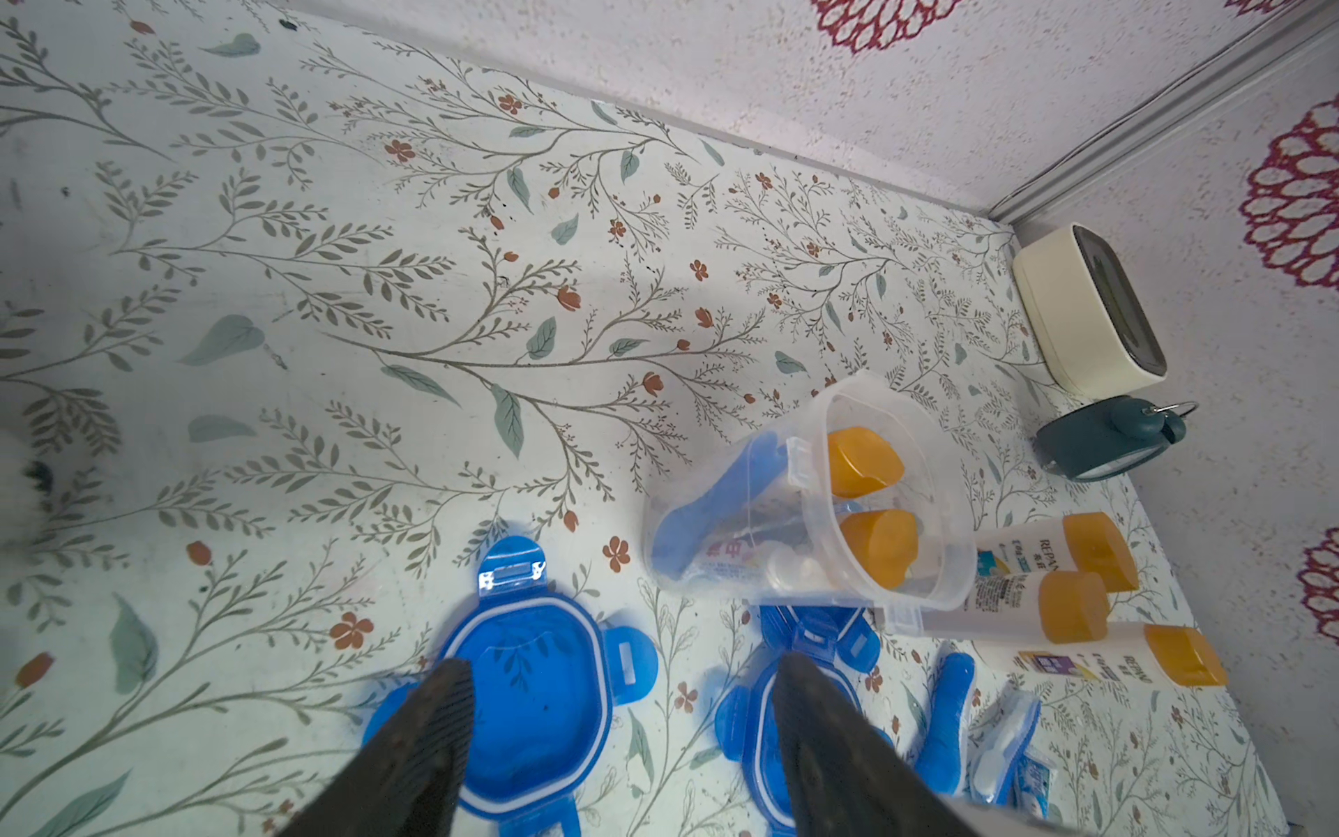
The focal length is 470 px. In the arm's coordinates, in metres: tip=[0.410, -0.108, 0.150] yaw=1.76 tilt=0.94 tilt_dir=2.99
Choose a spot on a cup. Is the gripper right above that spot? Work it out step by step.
Cup: at (810, 507)
Going straight down, the gripper lands at: (508, 650)
Gap right in the picture ≈ 0.068 m
Gap up in the picture ≈ 0.041 m
Picture right, in the arm's axes = (cos(yaw), sin(yaw)) = (cos(1.76), sin(1.76)) = (-0.188, 0.982)
Picture up, in the arm's axes = (-sin(yaw), cos(yaw)) = (-0.982, -0.188)
Move = gap right × picture right + gap up × picture up = 0.068 × (-0.188, 0.982) + 0.041 × (-0.982, -0.188) = (-0.053, 0.059) m
Goal = tip + move = (0.410, -0.108) + (-0.053, 0.059) = (0.357, -0.049) m
Distance to move = √((-0.053)² + 0.059²) = 0.079 m
Lined up (within 0.02 m)? 0.079 ≥ 0.02, so no
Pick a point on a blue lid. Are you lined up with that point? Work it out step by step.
Blue lid: at (535, 695)
Going straight down, the gripper lands at: (508, 650)
Gap right in the picture ≈ 0.014 m
Gap up in the picture ≈ -0.019 m
Picture right, in the arm's axes = (cos(yaw), sin(yaw)) = (cos(1.76), sin(1.76)) = (-0.188, 0.982)
Picture up, in the arm's axes = (-sin(yaw), cos(yaw)) = (-0.982, -0.188)
Move = gap right × picture right + gap up × picture up = 0.014 × (-0.188, 0.982) + (-0.019) × (-0.982, -0.188) = (0.016, 0.017) m
Goal = tip + move = (0.410, -0.108) + (0.016, 0.017) = (0.426, -0.091) m
Distance to move = √(0.016² + 0.017²) = 0.023 m
Lined up (within 0.02 m)? 0.023 ≥ 0.02, so no
